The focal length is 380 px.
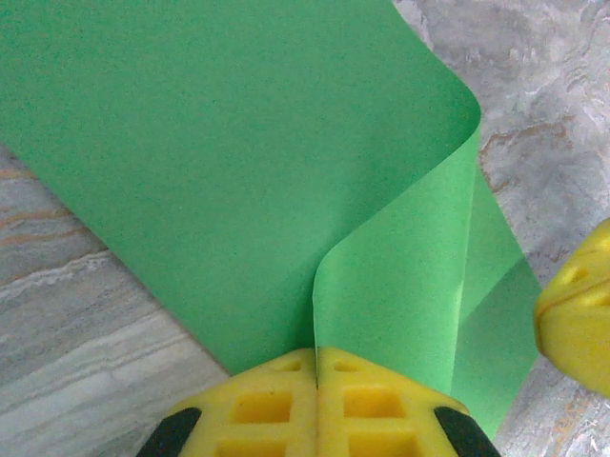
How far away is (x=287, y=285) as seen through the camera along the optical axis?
91 mm

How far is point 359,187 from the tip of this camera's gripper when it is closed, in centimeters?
4.8

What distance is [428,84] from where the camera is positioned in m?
0.112

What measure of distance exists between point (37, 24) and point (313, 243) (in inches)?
2.75

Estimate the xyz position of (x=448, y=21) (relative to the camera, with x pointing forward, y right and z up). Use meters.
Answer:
(0.116, 0.044, 0.065)

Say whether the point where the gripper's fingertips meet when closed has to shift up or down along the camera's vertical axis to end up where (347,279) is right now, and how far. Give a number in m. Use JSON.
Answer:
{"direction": "up", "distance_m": 0.022}

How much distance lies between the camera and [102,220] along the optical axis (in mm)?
72

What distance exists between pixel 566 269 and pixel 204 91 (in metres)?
0.098

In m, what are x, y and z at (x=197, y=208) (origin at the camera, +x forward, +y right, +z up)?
(0.081, -0.024, 0.004)

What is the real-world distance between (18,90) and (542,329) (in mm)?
119

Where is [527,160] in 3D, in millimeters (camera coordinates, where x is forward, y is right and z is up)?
(137, 81, 25)

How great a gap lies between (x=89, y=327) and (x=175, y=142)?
4.1cm

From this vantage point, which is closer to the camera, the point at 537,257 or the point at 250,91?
the point at 250,91

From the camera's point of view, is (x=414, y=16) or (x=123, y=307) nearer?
(x=123, y=307)

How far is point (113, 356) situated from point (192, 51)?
0.214 feet

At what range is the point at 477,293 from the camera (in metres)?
0.124

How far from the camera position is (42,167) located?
0.068 metres

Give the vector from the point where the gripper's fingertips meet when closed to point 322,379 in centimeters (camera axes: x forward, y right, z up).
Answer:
(-2.0, 0.1, 0.6)

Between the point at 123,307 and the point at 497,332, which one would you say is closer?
the point at 123,307

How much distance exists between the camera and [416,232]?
107 millimetres

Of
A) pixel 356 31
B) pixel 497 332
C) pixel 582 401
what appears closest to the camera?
pixel 356 31

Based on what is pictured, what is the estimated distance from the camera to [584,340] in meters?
0.080

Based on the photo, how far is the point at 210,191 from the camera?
0.082 meters

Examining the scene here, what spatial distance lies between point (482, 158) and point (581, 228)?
0.069 meters

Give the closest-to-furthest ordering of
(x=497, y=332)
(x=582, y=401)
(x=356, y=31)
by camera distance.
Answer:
(x=356, y=31) < (x=497, y=332) < (x=582, y=401)

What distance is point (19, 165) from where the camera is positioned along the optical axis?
2.59 inches

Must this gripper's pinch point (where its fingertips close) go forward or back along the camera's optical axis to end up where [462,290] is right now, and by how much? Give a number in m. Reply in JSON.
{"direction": "forward", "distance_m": 0.028}
